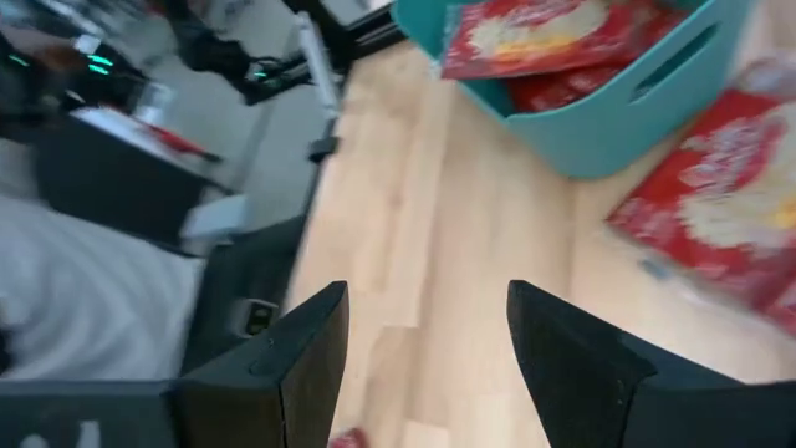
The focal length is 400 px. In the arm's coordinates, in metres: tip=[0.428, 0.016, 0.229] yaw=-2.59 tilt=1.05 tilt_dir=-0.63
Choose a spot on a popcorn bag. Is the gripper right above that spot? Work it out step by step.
Popcorn bag: at (709, 212)
Spot straight below the gripper: (595, 410)
Gap right in the image ~ 0.103 m
Gap up in the image ~ 0.110 m
Image right, in the arm's axes = (cos(yaw), sin(yaw)) = (cos(-2.59), sin(-2.59)) = (-0.852, -0.524)
Image up, in the arm's axes = (-sin(yaw), cos(yaw)) = (0.524, -0.852)
Move = gap right * image right + gap up * image up = 0.103 * (-0.852, -0.524) + 0.110 * (0.524, -0.852) = (-0.030, -0.148) m
Target = tip + move = (0.428, 0.016) + (-0.030, -0.148) = (0.398, -0.132) m
Length of the move = sqrt((-0.030)**2 + (-0.148)**2) = 0.151 m
Lined up (within 0.02 m)? 0.151 >= 0.02, so no
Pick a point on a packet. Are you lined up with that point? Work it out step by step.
Packet: at (518, 37)
Spot straight below the gripper: (595, 410)
Gap right in the image ~ 0.024 m (as if seen from straight overhead; perspective puts the point's pixel left of the landing spot)
Gap up in the image ~ 0.291 m
Image right, in the arm's axes = (cos(yaw), sin(yaw)) = (cos(-2.59), sin(-2.59)) = (-0.852, -0.524)
Image up, in the arm's axes = (-sin(yaw), cos(yaw)) = (0.524, -0.852)
Move = gap right * image right + gap up * image up = 0.024 * (-0.852, -0.524) + 0.291 * (0.524, -0.852) = (0.132, -0.261) m
Target = tip + move = (0.428, 0.016) + (0.132, -0.261) = (0.560, -0.245) m
Length of the move = sqrt(0.132**2 + (-0.261)**2) = 0.292 m
Lined up (within 0.02 m)? 0.292 >= 0.02, so no
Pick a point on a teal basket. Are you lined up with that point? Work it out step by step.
Teal basket: at (595, 135)
Spot straight below the gripper: (595, 410)
Gap right in the image ~ 0.054 m
Gap up in the image ~ 0.152 m
Image right, in the arm's axes = (cos(yaw), sin(yaw)) = (cos(-2.59), sin(-2.59)) = (-0.852, -0.524)
Image up, in the arm's axes = (-sin(yaw), cos(yaw)) = (0.524, -0.852)
Move = gap right * image right + gap up * image up = 0.054 * (-0.852, -0.524) + 0.152 * (0.524, -0.852) = (0.034, -0.158) m
Target = tip + move = (0.428, 0.016) + (0.034, -0.158) = (0.462, -0.142) m
Length of the move = sqrt(0.034**2 + (-0.158)**2) = 0.162 m
Lined up (within 0.02 m)? 0.162 >= 0.02, so no
